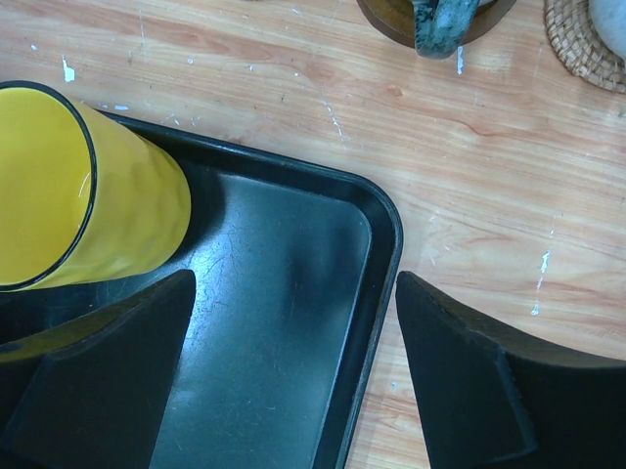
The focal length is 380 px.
Roughly how far is the surface at (329, 320) from the surface at (582, 33) in the actual scene? Report lengths in cm.
About 23.6 cm
please estimate depth for the surface at (582, 33)
Report lengths in cm.
About 23.1 cm
i need the depth for the surface at (161, 76)
Report lengths in cm.
About 24.4 cm
Which lies at the greater depth: the surface at (381, 222) or the surface at (121, 232)?
The surface at (381, 222)
What's the depth to the surface at (329, 320)? Report lengths in cm.
About 24.3 cm
So how far away from us is the surface at (229, 361) in this picture? Report lengths in cm.
About 24.5 cm
